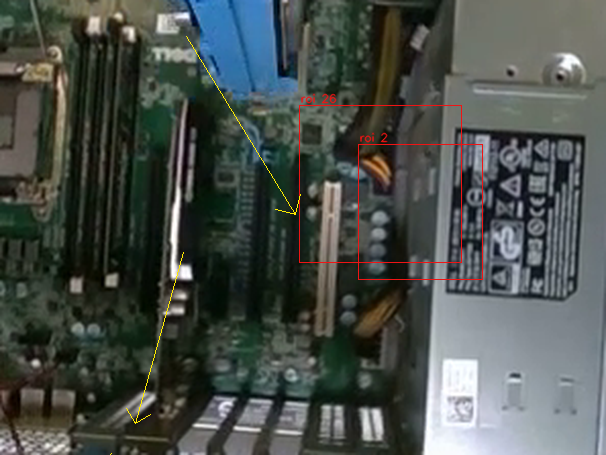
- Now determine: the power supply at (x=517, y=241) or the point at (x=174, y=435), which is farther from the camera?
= point at (x=174, y=435)
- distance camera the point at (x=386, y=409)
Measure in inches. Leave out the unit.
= 17.5
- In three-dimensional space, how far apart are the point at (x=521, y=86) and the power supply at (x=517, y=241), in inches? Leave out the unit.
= 2.4
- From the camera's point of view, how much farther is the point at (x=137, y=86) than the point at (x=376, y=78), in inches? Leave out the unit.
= 3.5
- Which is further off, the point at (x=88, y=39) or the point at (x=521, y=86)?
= point at (x=88, y=39)
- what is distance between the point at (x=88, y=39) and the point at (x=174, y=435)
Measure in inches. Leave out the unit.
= 9.2
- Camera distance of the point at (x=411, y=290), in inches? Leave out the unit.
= 15.0
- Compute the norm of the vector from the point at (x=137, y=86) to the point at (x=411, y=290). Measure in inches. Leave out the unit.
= 8.1
